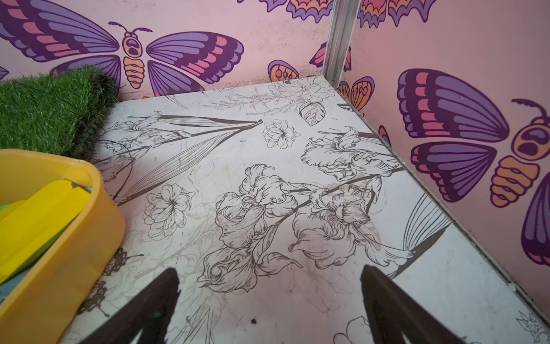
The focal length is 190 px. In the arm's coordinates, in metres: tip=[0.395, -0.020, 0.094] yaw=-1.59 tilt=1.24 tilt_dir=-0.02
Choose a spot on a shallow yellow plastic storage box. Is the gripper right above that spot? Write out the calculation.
Shallow yellow plastic storage box: pixel (64, 282)
Going straight down, the gripper lands at: (271, 314)
Gap right in the picture ≈ -0.149 m
Gap up in the picture ≈ 0.011 m
Picture right, in the arm's axes = (cos(yaw), sin(yaw)) = (cos(-1.59), sin(-1.59)) = (-0.019, -1.000)
Picture up, in the arm's axes = (-sin(yaw), cos(yaw)) = (1.000, -0.019)
Move = gap right * picture right + gap up * picture up = -0.149 * (-0.019, -1.000) + 0.011 * (1.000, -0.019) = (0.014, 0.149) m
Target = tip + move = (0.395, -0.020) + (0.014, 0.149) = (0.409, 0.129) m
Length of the move = sqrt(0.014^2 + 0.149^2) = 0.150 m
Lined up (within 0.02 m)? 0.150 >= 0.02, so no
